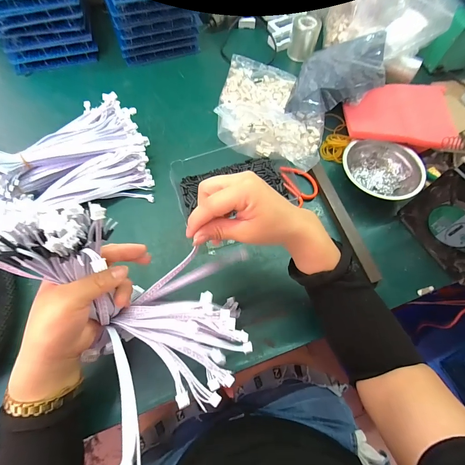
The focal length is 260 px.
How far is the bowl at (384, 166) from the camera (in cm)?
44.4
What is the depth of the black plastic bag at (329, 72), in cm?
49.4
